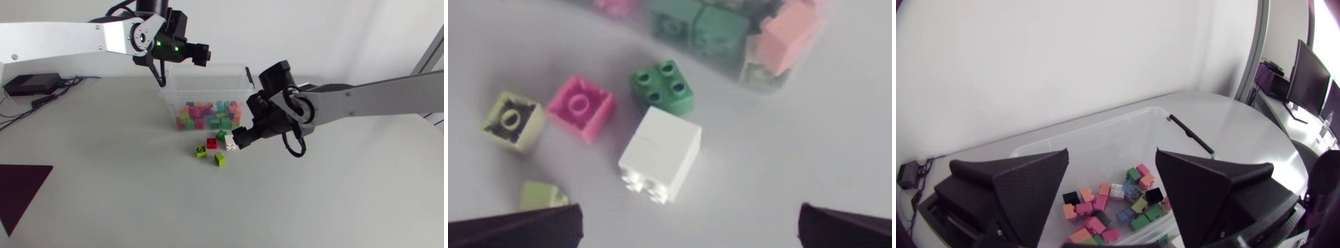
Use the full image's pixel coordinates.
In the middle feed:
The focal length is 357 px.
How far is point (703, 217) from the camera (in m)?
0.201
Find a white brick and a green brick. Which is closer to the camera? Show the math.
White brick: at (663, 153), depth ≈ 18.7 cm
Green brick: at (664, 89), depth ≈ 21.8 cm
Comparison: 18.7 < 21.8
Answer: white brick
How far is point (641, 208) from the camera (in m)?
0.203
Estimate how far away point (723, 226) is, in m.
0.199
